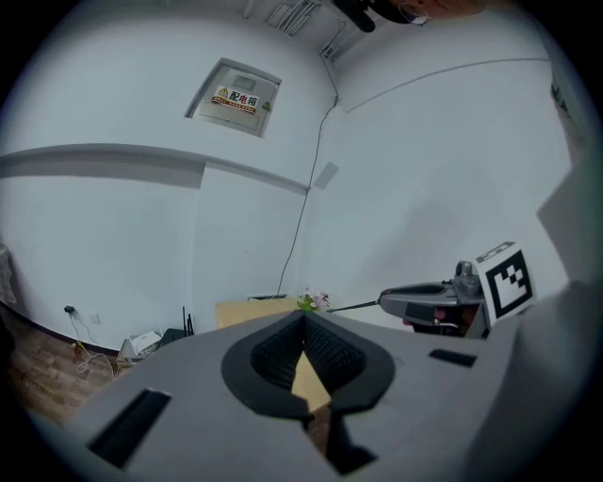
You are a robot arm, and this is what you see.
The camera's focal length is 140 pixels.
Query: How far from the camera would you say the spot at [285, 273] is? Reply in plain English.
Result: From the viewpoint of this photo, the spot at [285, 273] is 100.1 centimeters away.
Query: Along the viewing direction, how far away is the spot at [338, 263]? Reply in plain English.
Result: In camera coordinates, the spot at [338, 263] has a depth of 83.3 centimeters.
Query: how far the spot at [253, 236] from the spot at [338, 263]
Reply in plain English.
Result: The vector from the spot at [253, 236] to the spot at [338, 263] has a length of 53.8 centimeters.
Query: Is the camera closer to the spot at [253, 236] than to the spot at [402, 193]? (Y/N)
Result: N
Query: In this picture, how far from the camera is the spot at [415, 287]? Reply in plain English.
Result: The spot at [415, 287] has a depth from the camera of 17.4 centimeters.
Query: Tell me the distance from the viewpoint to the spot at [317, 338]. Reply in plain English.
Result: The depth of the spot at [317, 338] is 8.6 centimeters.
Query: I'd like the distance from the camera to the spot at [387, 209]. Reply in plain English.
Result: As far as I can tell, the spot at [387, 209] is 62.1 centimeters from the camera.
Query: I'd like to know the distance between the spot at [317, 338] and the spot at [402, 193]. Reply in plain English.
Result: The spot at [317, 338] and the spot at [402, 193] are 71.9 centimeters apart.
